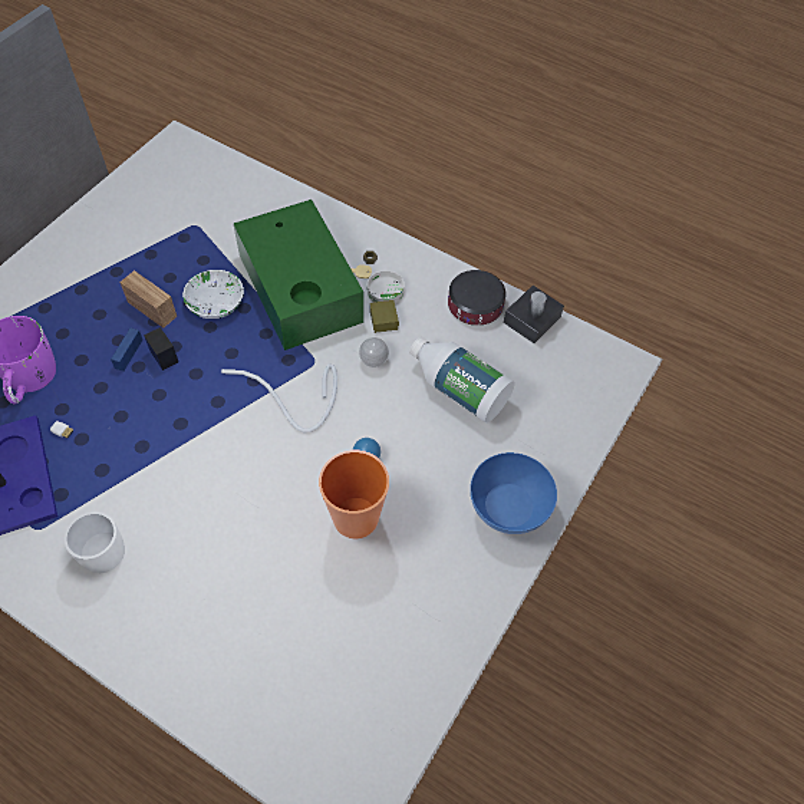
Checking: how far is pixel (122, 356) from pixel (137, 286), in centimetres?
11.1

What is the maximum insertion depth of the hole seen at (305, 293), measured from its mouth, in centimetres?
1.9

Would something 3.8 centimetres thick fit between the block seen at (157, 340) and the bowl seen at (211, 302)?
yep

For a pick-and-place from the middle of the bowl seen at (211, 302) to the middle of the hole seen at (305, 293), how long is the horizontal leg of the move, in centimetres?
14.7

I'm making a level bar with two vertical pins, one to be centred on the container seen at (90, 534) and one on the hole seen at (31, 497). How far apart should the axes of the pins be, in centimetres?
12.3

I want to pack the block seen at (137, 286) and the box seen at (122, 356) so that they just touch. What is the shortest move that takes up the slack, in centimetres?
3.3

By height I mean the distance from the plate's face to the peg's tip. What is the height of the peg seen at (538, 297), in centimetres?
3.6

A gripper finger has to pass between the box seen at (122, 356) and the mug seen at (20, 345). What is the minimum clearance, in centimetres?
7.8

